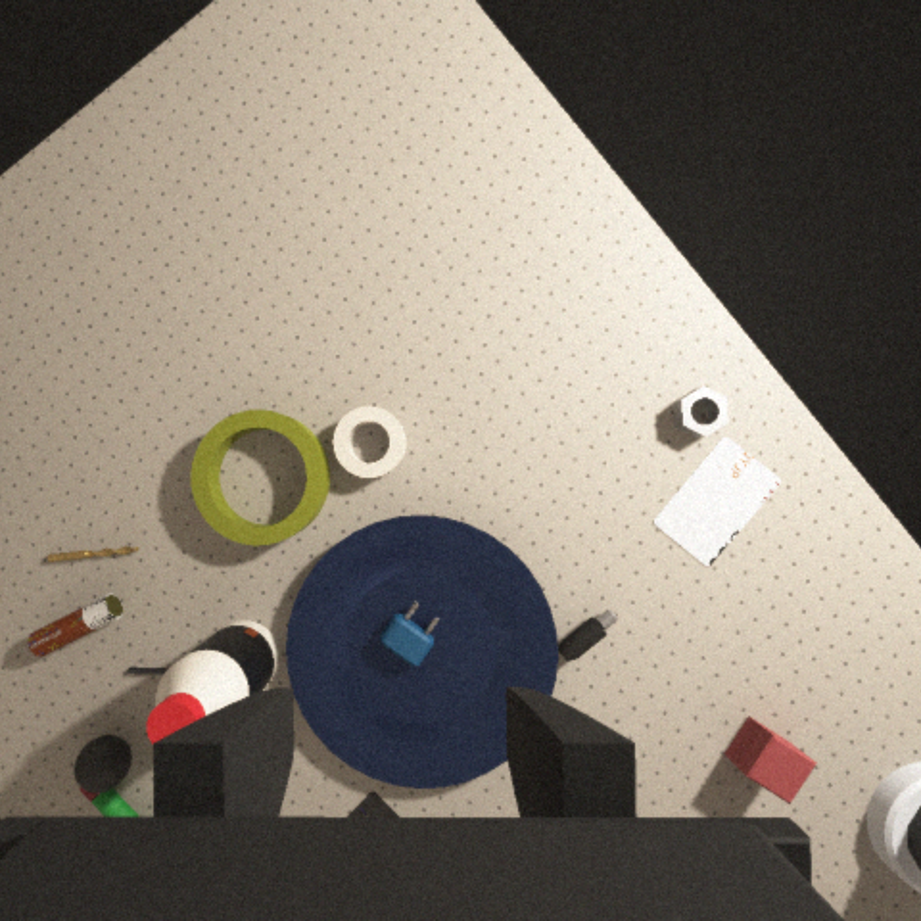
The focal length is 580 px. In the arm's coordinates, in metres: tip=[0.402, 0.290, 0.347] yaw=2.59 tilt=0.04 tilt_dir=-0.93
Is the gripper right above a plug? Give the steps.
Plug: pixel (407, 637)
Where the gripper would land: (422, 556)
Error right in the image ≈ -0.012 m
Error up in the image ≈ -0.059 m
Image right, in the arm's axes = (cos(yaw), sin(yaw)) = (cos(2.59), sin(2.59)) = (-0.852, 0.524)
Image up, in the arm's axes = (-sin(yaw), cos(yaw)) = (-0.524, -0.852)
Move = error right × image right + error up × image up = -0.012 × (-0.852, 0.524) + (-0.059) × (-0.524, -0.852) = (0.041, 0.044) m
Goal = tip + move = (0.402, 0.290) + (0.041, 0.044) = (0.443, 0.334) m
Distance to move = √(0.041² + 0.044²) = 0.060 m
Lined up (within 0.02 m)? 0.060 ≥ 0.02, so no
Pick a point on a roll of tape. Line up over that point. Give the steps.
Roll of tape: pixel (348, 432)
Where the gripper would land: (422, 556)
Error right in the image ≈ -0.055 m
Error up in the image ≈ 0.095 m
Image right, in the arm's axes = (cos(yaw), sin(yaw)) = (cos(2.59), sin(2.59)) = (-0.852, 0.524)
Image up, in the arm's axes = (-sin(yaw), cos(yaw)) = (-0.524, -0.852)
Move = error right × image right + error up × image up = -0.055 × (-0.852, 0.524) + 0.095 × (-0.524, -0.852) = (-0.003, -0.110) m
Goal = tip + move = (0.402, 0.290) + (-0.003, -0.110) = (0.399, 0.180) m
Distance to move = √((-0.003)² + (-0.110)²) = 0.110 m
Lined up before the move (within 0.02 m)? 0.110 ≥ 0.02, so no
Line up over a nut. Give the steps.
Nut: pixel (712, 405)
Where the gripper would land: (422, 556)
Error right in the image ≈ 0.217 m
Error up in the image ≈ 0.113 m
Image right, in the arm's axes = (cos(yaw), sin(yaw)) = (cos(2.59), sin(2.59)) = (-0.852, 0.524)
Image up, in the arm's axes = (-sin(yaw), cos(yaw)) = (-0.524, -0.852)
Move = error right × image right + error up × image up = 0.217 × (-0.852, 0.524) + 0.113 × (-0.524, -0.852) = (-0.244, 0.017) m
Goal = tip + move = (0.402, 0.290) + (-0.244, 0.017) = (0.158, 0.307) m
Distance to move = √((-0.244)² + 0.017²) = 0.245 m
Lined up before the move (within 0.02 m)? 0.245 ≥ 0.02, so no
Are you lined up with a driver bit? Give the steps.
Driver bit: pixel (148, 670)
Where the gripper would land: (422, 556)
Error right in the image ≈ -0.220 m
Error up in the image ≈ -0.092 m
Image right, in the arm's axes = (cos(yaw), sin(yaw)) = (cos(2.59), sin(2.59)) = (-0.852, 0.524)
Image up, in the arm's axes = (-sin(yaw), cos(yaw)) = (-0.524, -0.852)
Move = error right × image right + error up × image up = -0.220 × (-0.852, 0.524) + (-0.092) × (-0.524, -0.852) = (0.236, -0.037) m
Goal = tip + move = (0.402, 0.290) + (0.236, -0.037) = (0.638, 0.253) m
Distance to move = √(0.236² + (-0.037)²) = 0.239 m
Lined up (within 0.02 m)? 0.239 ≥ 0.02, so no
